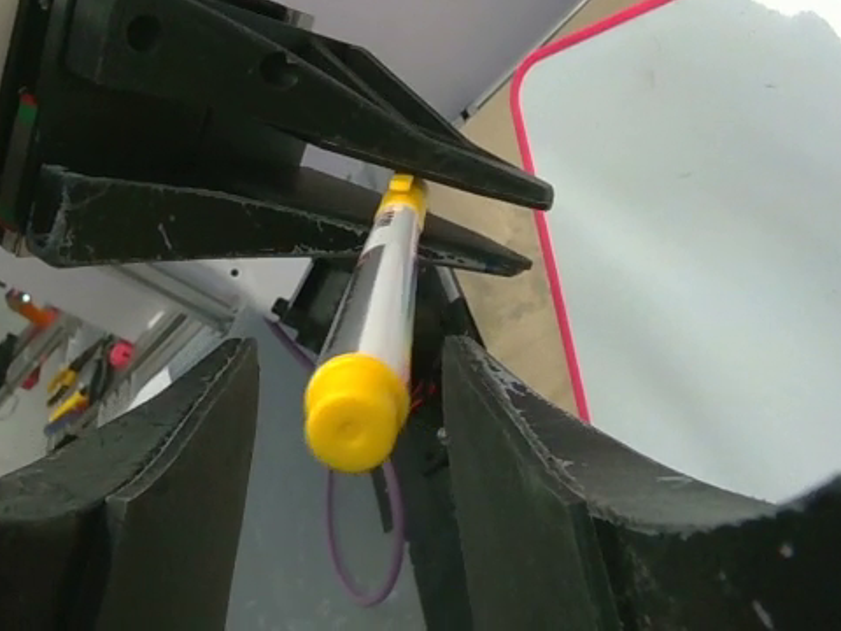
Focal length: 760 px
Q: How far does the camera sit from the yellow plastic marker cap at [354, 389]? [mm] Format: JSON
A: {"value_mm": 99}
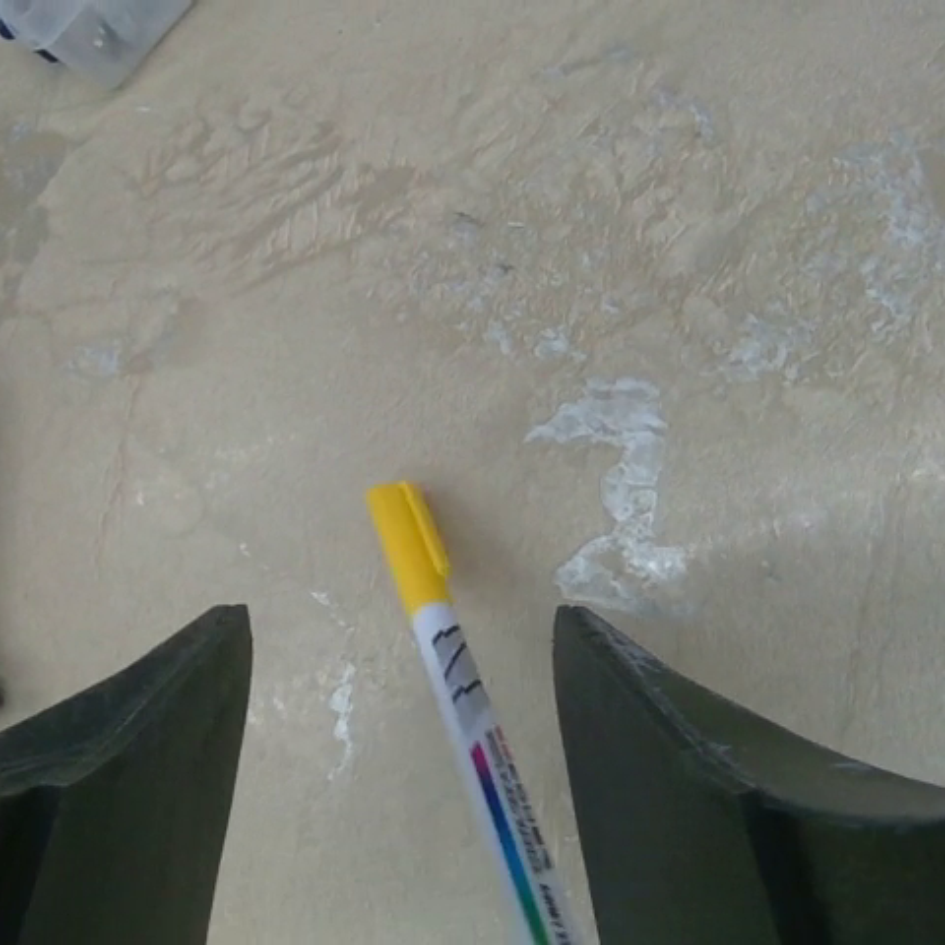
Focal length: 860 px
Q: How far does the camera sit from the yellow cap? [mm] Format: JSON
A: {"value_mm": 206}
